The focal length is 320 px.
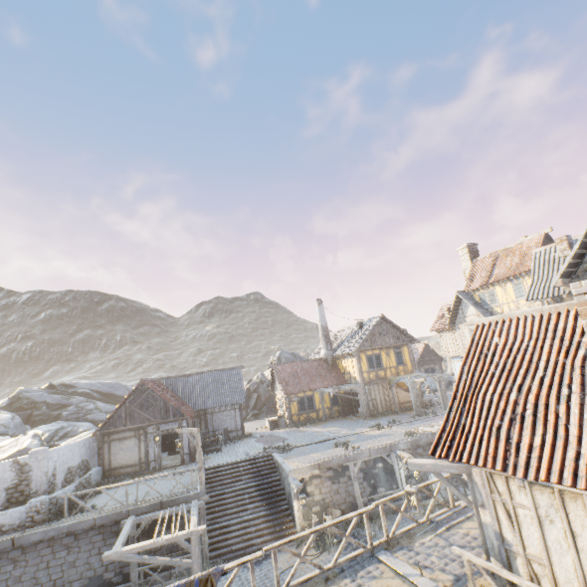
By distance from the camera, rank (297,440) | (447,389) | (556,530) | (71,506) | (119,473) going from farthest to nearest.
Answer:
(447,389) > (297,440) > (119,473) > (71,506) > (556,530)

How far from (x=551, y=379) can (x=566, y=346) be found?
84 centimetres

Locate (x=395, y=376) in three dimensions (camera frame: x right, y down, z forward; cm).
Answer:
(935, 775, 2930)

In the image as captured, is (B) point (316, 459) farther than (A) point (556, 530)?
Yes

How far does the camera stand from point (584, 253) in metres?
11.8

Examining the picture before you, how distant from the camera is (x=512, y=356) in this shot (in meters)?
7.78

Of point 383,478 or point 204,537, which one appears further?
point 383,478

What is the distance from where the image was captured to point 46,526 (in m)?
13.8

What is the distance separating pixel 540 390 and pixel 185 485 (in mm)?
15840

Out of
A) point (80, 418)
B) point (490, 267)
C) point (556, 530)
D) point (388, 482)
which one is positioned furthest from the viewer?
point (80, 418)

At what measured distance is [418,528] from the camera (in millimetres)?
9839

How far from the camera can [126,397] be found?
66.7 ft

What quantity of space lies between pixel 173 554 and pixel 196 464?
21.0 feet

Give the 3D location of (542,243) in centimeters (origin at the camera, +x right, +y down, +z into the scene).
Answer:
(1923, -379, 2510)

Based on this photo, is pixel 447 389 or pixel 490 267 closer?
pixel 490 267

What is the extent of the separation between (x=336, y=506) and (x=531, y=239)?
25.1 meters

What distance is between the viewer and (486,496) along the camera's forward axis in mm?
6525

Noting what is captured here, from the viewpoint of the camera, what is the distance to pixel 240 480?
19.0 metres

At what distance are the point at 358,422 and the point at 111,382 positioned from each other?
105 ft

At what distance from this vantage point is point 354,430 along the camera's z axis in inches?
950

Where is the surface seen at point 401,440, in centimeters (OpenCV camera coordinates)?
(665, 914, 1958)

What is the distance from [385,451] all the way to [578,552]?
574 inches

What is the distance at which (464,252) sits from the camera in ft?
107
